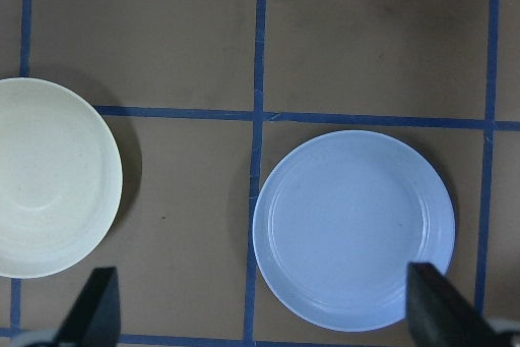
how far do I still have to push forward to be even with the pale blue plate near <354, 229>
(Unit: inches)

12.6in

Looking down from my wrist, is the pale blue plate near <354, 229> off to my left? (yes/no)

no

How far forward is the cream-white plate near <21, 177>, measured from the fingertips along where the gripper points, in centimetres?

32.9cm

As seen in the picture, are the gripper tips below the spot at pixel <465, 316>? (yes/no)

no

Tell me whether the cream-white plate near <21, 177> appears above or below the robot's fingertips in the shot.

above

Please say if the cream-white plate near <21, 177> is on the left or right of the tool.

left

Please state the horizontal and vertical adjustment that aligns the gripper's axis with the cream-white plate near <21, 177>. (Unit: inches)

left by 8.9in; down by 2.2in

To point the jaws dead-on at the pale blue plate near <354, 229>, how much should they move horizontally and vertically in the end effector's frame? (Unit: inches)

right by 4.8in; down by 4.2in

